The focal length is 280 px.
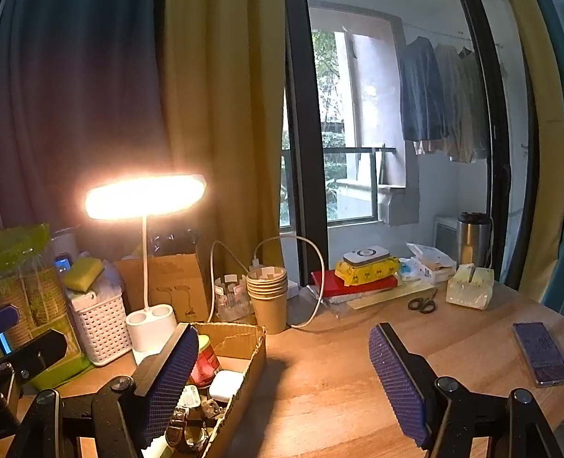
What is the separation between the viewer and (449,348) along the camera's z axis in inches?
14.99

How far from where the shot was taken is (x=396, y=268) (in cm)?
59.9

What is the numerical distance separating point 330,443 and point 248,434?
0.330ft

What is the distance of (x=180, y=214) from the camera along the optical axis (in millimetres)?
570

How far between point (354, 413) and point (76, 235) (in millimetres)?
669

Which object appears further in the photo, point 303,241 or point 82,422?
point 303,241

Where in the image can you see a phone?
(540,354)

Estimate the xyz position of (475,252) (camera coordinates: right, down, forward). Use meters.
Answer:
(0.455, 0.047, 0.555)

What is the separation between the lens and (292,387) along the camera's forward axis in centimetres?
35.9

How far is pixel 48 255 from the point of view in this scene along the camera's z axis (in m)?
0.345

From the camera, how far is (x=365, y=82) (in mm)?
2305

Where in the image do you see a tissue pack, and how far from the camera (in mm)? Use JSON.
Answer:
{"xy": [469, 287], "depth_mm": 473}

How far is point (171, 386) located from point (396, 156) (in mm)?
2560

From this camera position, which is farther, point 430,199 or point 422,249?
point 430,199

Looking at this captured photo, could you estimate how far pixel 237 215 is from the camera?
2.021ft

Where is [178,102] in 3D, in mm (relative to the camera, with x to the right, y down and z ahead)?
(-200, -250, 489)

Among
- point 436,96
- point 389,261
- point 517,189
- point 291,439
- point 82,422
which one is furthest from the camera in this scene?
point 436,96

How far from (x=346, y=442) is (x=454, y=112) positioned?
1.684m

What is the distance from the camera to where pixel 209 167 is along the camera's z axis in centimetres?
57.7
